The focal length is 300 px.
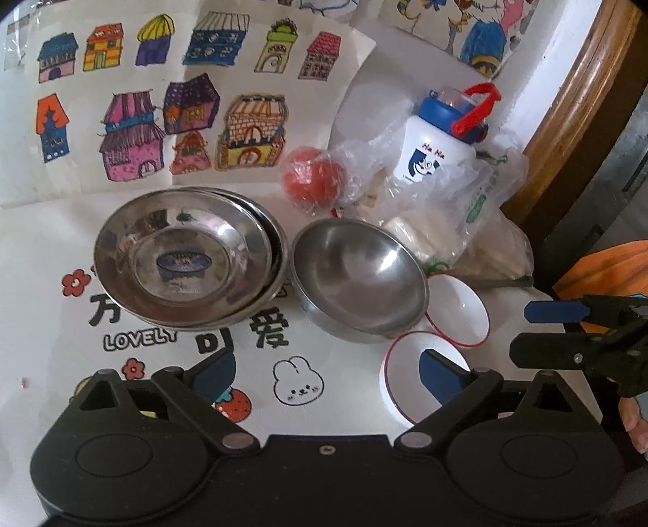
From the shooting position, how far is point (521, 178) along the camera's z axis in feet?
0.939

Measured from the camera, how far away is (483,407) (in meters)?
0.071

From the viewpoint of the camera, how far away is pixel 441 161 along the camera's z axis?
1.104ft

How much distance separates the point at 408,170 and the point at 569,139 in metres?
0.313

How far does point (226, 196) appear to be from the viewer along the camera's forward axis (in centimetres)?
29.7

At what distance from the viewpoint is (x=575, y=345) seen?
0.111 metres

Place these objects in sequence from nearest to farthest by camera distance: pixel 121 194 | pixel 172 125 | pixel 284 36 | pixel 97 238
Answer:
pixel 97 238 → pixel 284 36 → pixel 172 125 → pixel 121 194

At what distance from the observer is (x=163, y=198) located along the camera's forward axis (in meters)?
0.266

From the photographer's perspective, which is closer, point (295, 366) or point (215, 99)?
point (295, 366)

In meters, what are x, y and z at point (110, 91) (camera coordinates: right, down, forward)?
(-0.212, -0.174, 0.209)

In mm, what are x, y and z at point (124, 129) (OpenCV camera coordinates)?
(-210, -144, 247)

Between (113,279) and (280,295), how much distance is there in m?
0.147

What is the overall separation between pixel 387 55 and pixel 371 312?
30.2 cm

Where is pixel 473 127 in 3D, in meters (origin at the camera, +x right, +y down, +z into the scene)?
(0.185, -0.171, 0.319)

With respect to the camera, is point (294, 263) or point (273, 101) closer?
point (294, 263)

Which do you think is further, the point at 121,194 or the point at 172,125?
the point at 121,194

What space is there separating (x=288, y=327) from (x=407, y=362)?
0.359ft

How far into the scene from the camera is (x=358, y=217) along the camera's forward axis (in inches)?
13.93

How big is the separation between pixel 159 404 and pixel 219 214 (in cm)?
23.7

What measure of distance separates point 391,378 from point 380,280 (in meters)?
0.087

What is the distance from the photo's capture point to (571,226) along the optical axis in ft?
1.772

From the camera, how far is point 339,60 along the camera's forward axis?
291mm

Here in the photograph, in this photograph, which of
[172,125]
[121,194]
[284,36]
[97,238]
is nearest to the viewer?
[97,238]
